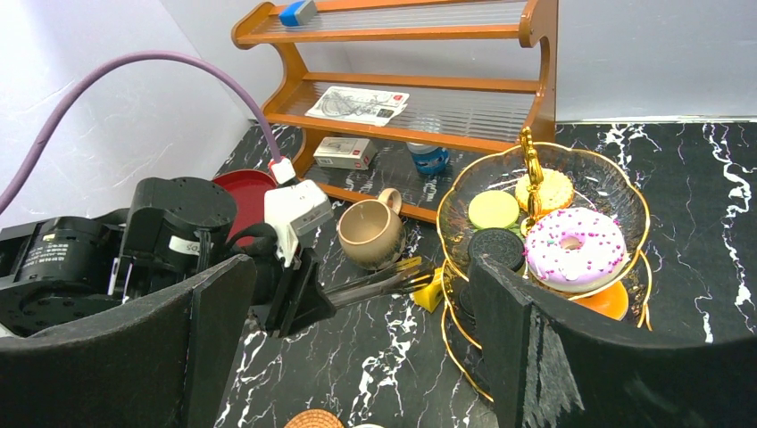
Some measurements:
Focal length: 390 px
If the goal is to get the pink donut nearer the photo's vertical midline, should I tap its left or right side?
(a) right (b) left
a
Sliding the orange waffle cookie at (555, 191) straight sideways out of the frame, which way is the shorter trip, right or left?
(a) right (b) left
a
If the frame stays fixed, which way must the picture move to put the pink donut in the centre, left or right?
(a) right (b) left
b
